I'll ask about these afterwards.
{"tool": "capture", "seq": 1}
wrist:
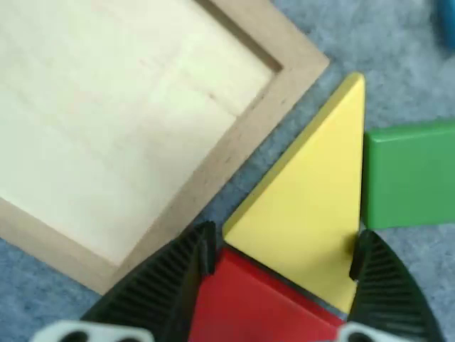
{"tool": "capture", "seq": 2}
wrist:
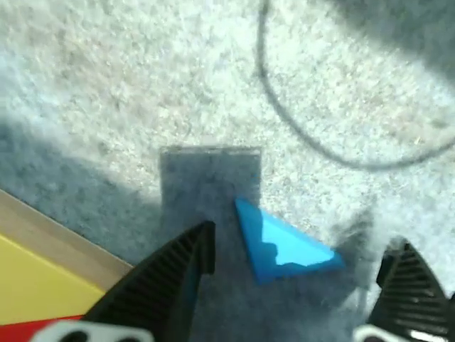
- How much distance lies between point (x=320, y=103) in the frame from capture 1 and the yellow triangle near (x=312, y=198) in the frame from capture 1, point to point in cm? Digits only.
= 3.2
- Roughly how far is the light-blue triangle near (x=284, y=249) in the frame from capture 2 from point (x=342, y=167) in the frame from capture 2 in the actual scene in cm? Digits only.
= 3.9
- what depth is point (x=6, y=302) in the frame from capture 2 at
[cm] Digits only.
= 12.7
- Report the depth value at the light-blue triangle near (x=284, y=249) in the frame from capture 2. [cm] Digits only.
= 12.5
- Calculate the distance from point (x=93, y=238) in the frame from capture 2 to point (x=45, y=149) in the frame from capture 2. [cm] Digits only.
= 3.9
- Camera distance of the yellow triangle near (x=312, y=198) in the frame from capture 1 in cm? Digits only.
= 11.1
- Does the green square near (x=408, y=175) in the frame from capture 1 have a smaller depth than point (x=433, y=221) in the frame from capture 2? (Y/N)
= Y
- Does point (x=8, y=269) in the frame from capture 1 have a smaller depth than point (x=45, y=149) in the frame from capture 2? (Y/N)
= N
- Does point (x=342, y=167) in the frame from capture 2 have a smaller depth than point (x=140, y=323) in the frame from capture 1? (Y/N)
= N
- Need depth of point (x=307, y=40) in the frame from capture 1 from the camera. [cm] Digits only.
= 9.2
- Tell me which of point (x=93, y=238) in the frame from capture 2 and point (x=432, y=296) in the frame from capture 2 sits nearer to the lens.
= point (x=432, y=296) in the frame from capture 2
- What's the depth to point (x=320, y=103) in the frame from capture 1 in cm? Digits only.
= 10.7
